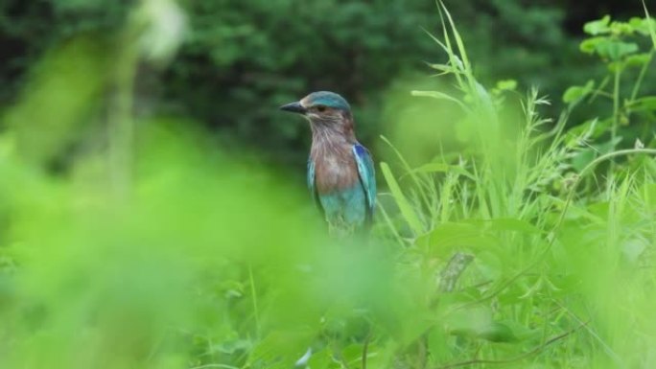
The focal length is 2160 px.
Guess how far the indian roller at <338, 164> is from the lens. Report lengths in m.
2.359 m
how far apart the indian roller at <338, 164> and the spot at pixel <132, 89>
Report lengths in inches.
44.2 in
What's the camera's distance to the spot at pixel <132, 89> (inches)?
49.0 in
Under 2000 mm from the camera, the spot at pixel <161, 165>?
yes
